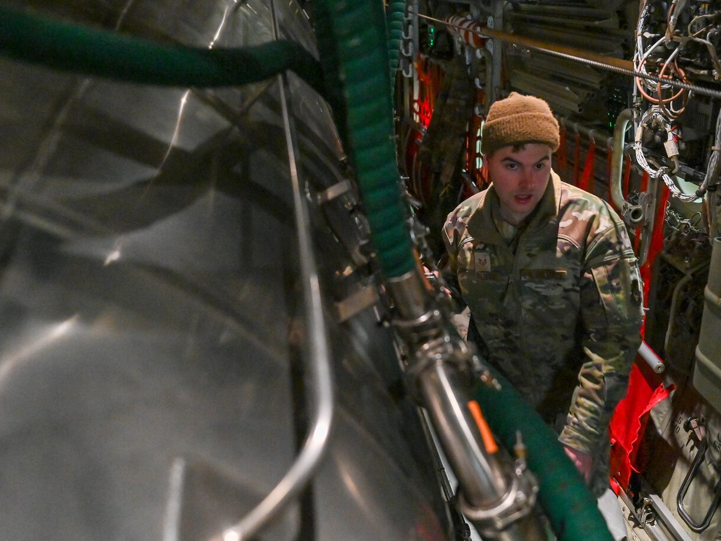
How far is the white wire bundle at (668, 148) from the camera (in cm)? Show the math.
Opposite edges: (651, 106), (686, 202)
True span ~ 42.6 cm
Apparent span = sqrt((686 - 651)**2 + (202 - 106)**2) = 102 px
Focal length ~ 730 px
Depth = focal length * true span / apparent span = 730 * 42.6 / 102 = 304.9 cm
